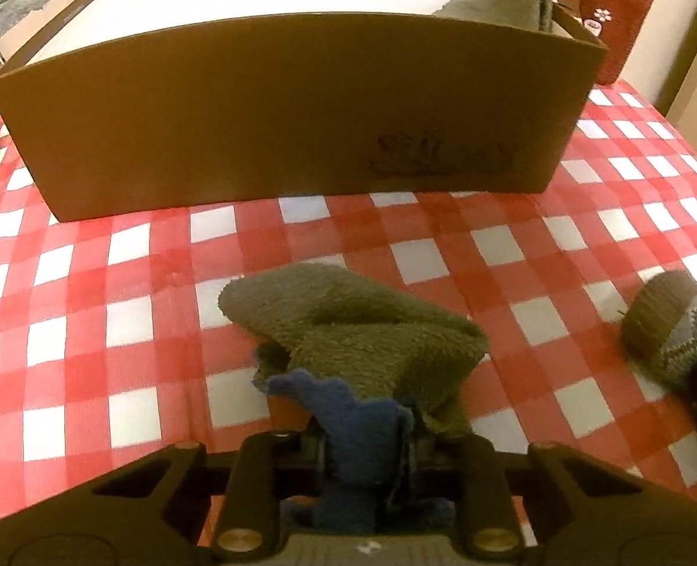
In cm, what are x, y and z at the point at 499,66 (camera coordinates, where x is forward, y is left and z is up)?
(19.5, -7.6, 11.3)

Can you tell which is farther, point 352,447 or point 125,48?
point 125,48

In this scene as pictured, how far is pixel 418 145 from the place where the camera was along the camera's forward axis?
0.238m

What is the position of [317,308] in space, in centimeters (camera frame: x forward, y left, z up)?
(14.1, 1.0, -0.8)

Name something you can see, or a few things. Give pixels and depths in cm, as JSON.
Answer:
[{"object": "red-checked tablecloth", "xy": [89, 312], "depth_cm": 21.4}, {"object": "knit sock", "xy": [674, 336], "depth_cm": 17.6}, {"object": "green cloth", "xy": [499, 5], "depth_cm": 26.8}, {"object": "blue cuff", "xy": [364, 434], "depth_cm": 11.6}, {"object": "open brown cardboard box", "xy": [294, 113], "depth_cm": 21.3}]

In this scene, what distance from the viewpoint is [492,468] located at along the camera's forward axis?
8.1cm

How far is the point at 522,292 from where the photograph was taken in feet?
0.759

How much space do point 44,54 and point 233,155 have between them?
16.0 centimetres

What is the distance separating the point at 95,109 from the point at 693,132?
3.562 ft

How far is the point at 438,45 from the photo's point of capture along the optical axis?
0.185m

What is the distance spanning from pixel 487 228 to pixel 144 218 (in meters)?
0.214

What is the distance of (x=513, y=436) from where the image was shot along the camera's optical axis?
183mm

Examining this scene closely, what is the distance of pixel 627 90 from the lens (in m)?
0.398

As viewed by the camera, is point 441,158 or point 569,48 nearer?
point 569,48

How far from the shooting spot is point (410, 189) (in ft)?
0.880

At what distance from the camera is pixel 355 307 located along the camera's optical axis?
0.468 feet

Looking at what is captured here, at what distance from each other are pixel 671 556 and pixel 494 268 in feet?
0.680

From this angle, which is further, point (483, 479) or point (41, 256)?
point (41, 256)
